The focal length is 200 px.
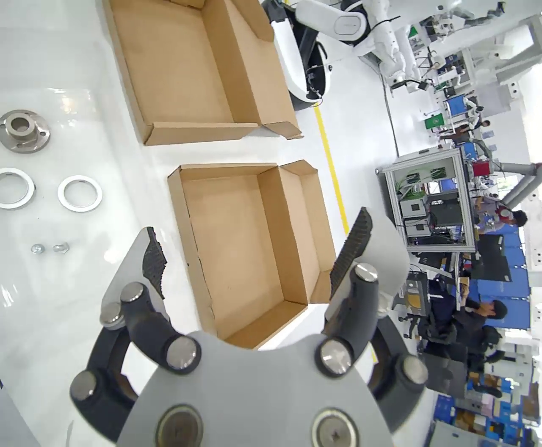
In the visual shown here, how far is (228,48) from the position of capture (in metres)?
0.42

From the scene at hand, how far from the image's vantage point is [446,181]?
2501mm

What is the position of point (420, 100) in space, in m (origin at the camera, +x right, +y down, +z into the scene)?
(3.837, -2.732, 4.491)

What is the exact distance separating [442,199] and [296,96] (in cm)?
256.0

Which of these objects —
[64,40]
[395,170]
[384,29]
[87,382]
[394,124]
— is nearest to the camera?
[87,382]

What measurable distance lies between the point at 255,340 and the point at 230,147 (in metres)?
0.38

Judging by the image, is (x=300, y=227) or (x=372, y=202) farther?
(x=372, y=202)

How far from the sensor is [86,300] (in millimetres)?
267

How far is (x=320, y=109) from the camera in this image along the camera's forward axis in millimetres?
2052

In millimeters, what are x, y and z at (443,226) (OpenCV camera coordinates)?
(2774, 162, 2865)

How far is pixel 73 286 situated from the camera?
10.22 inches

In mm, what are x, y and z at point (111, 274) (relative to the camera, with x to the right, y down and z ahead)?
(-210, 84, 288)

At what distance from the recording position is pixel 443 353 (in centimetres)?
279.8

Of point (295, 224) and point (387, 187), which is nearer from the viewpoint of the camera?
point (295, 224)

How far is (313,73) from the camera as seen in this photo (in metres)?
1.52

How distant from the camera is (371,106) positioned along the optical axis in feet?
9.39

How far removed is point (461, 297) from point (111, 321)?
11.178ft

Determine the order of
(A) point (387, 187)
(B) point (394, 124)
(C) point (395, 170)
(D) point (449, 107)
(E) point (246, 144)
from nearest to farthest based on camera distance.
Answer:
(E) point (246, 144)
(C) point (395, 170)
(A) point (387, 187)
(B) point (394, 124)
(D) point (449, 107)

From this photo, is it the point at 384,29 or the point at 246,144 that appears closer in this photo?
the point at 246,144

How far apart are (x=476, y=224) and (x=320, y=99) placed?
261.1 cm

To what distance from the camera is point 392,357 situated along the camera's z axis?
67mm

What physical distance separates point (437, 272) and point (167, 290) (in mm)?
3256

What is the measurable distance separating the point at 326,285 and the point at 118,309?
508 mm
